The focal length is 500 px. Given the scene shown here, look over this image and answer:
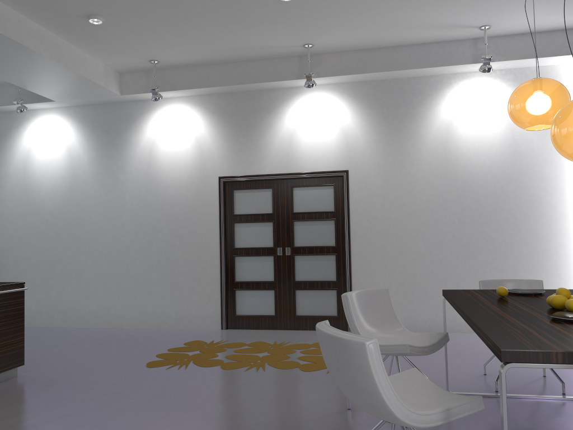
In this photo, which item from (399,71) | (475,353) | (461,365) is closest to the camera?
(461,365)

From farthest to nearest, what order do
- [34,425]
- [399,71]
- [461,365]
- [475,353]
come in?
[399,71] > [475,353] > [461,365] > [34,425]

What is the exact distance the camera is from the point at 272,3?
4852 mm

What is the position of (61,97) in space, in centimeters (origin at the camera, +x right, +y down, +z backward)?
(-307, -161, -678)

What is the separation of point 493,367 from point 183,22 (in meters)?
4.56

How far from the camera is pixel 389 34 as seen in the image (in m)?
5.69

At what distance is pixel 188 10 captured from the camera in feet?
16.3

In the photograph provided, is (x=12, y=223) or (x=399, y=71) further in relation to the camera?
(x=12, y=223)

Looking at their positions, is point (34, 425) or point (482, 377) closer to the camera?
point (34, 425)

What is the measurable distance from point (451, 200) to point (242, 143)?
9.23ft

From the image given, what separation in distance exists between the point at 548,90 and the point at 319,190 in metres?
3.74

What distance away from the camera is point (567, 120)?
224 centimetres

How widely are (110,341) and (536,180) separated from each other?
549cm

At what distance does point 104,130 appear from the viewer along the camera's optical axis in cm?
714

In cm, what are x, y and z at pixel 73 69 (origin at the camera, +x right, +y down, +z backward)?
(-247, -169, -577)

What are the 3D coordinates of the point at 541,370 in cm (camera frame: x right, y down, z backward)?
(221, 135, -431)

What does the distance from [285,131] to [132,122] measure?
223 cm

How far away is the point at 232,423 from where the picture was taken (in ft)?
10.7

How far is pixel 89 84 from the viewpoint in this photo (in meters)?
6.28

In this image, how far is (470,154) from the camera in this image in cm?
610

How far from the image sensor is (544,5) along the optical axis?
16.6 ft

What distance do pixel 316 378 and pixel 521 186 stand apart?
140 inches

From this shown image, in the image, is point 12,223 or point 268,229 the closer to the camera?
point 268,229
